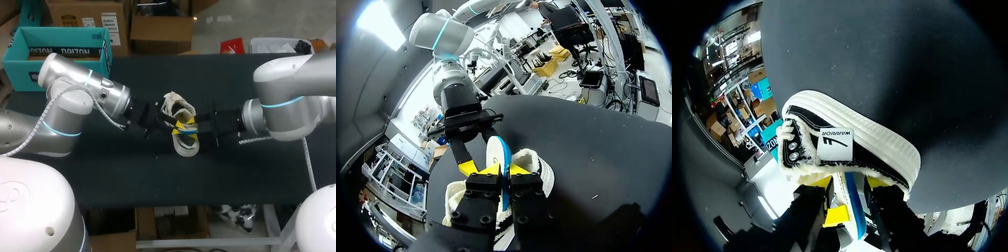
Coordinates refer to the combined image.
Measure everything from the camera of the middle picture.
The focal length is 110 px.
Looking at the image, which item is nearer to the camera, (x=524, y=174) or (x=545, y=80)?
(x=524, y=174)

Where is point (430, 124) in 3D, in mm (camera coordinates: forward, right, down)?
(3795, -3054, 33)

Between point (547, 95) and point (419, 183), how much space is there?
3.855m

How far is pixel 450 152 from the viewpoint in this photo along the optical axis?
0.507m

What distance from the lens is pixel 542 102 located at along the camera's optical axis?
28.0cm

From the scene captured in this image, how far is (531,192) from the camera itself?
6.8 centimetres

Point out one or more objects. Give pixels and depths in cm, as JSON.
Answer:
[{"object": "insole", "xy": [496, 152], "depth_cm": 11.5}]

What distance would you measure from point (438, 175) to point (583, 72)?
1.956 m

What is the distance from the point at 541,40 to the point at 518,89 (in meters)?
4.928

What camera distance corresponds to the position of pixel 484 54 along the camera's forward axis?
3.800 feet

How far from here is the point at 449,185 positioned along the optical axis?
0.115 metres

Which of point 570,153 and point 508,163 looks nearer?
point 508,163

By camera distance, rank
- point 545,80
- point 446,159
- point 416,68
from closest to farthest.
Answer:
point 446,159, point 545,80, point 416,68

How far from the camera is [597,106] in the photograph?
0.502 feet

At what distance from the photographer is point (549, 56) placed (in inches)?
72.80

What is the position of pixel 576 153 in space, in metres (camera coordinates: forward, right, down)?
(0.140, 0.109, 0.046)

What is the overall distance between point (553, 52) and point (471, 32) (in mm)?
2543

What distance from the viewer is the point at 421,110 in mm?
3545
